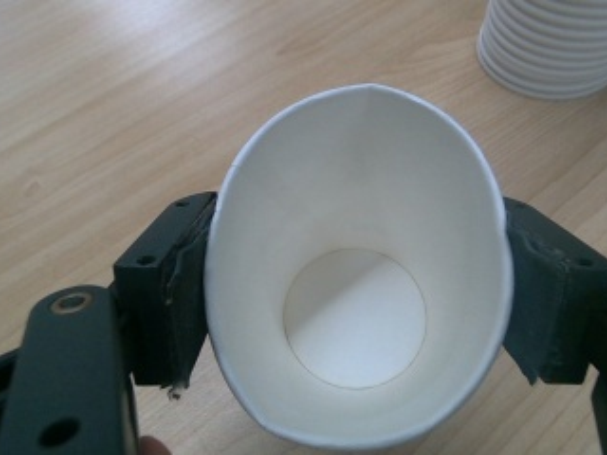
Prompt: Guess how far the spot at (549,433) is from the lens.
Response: Close to 13.9 centimetres.

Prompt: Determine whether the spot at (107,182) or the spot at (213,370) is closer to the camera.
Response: It looks like the spot at (213,370) is nearer.

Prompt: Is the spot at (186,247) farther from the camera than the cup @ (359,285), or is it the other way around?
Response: The cup @ (359,285) is farther.

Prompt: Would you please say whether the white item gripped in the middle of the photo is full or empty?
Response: It is empty.

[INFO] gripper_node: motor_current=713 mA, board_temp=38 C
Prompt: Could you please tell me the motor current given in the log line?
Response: The motor current in the log line is 713 mA.

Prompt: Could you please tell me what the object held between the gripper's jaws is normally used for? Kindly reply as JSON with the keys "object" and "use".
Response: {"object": "paper cup", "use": "holding drinks"}

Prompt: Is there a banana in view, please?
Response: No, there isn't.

